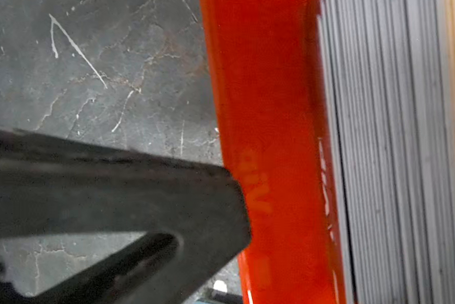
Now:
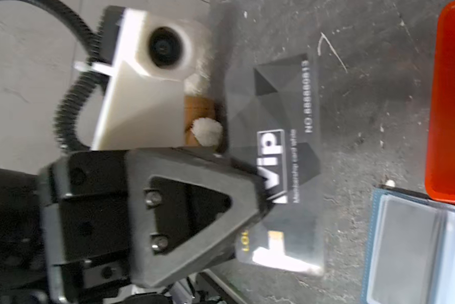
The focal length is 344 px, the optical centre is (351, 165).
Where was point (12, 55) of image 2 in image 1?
out of view
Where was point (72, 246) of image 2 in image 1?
out of view
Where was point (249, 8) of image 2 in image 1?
out of view
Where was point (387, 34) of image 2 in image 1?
[152, 9]
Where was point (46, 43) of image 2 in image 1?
out of view
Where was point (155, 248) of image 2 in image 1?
out of view
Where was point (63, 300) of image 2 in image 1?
out of view
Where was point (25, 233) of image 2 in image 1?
out of view
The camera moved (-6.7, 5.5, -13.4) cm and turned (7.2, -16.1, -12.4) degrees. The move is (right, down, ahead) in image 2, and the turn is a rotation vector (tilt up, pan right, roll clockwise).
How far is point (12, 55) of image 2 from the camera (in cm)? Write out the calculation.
In image 1: out of view, so can't triangulate
Depth by eye ≈ 53.4 cm
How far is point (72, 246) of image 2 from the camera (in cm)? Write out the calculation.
In image 1: out of view, so can't triangulate
Depth by eye ≈ 16.1 cm
